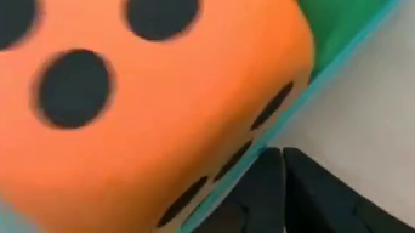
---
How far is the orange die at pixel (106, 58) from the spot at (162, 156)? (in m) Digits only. 0.024
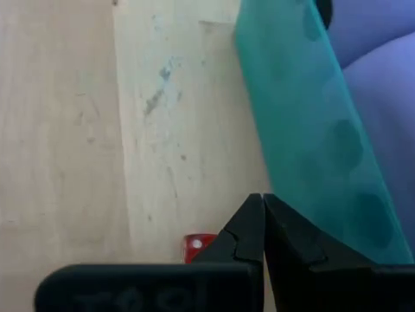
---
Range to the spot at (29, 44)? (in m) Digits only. 0.140
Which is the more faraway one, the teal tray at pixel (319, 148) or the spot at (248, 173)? spot at (248, 173)
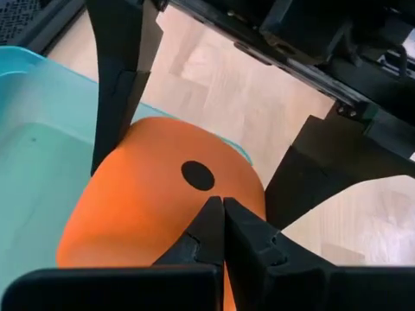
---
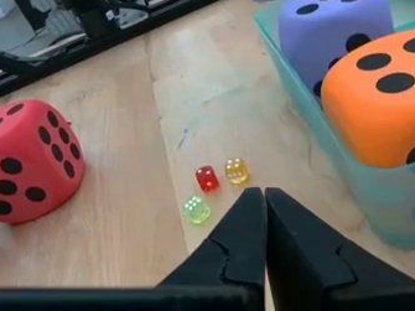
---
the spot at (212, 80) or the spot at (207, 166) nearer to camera spot at (207, 166)
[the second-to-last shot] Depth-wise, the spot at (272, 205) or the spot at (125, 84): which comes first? spot at (125, 84)
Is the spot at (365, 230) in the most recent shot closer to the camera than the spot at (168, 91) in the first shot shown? Nope.
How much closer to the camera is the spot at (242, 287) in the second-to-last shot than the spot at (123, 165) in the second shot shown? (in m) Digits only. 0.051
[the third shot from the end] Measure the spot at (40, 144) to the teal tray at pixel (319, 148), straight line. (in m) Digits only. 0.111
